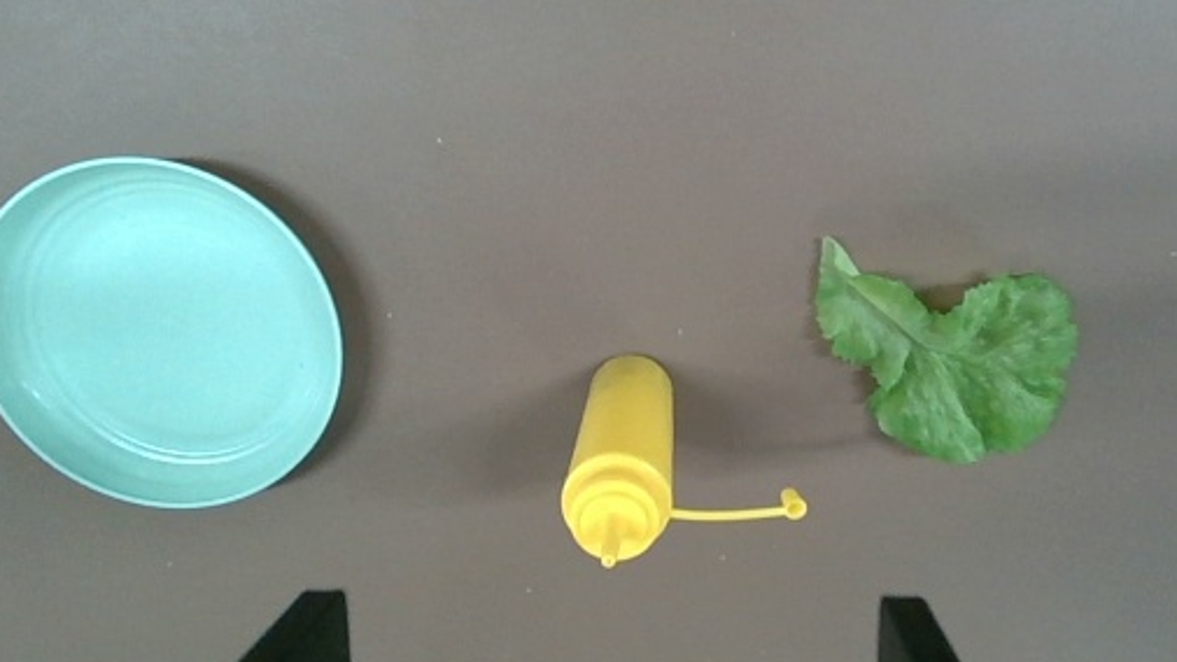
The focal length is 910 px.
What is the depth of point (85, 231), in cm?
48.0
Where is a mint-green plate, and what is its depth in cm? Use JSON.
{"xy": [154, 343], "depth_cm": 50.1}
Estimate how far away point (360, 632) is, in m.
0.560
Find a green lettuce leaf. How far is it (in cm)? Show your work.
Pixel: (968, 376)
Endpoints: (829, 339), (1063, 380)
Span in the image = sqrt((1063 - 829)^2 + (380 - 339)^2) = 238 px
True span ≈ 13.9 cm
Depth = focal length * true span / span in the image = 910 * 13.9 / 238 = 53.1 cm
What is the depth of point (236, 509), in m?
0.536
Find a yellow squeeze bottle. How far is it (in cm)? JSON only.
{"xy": [616, 493], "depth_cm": 37.5}
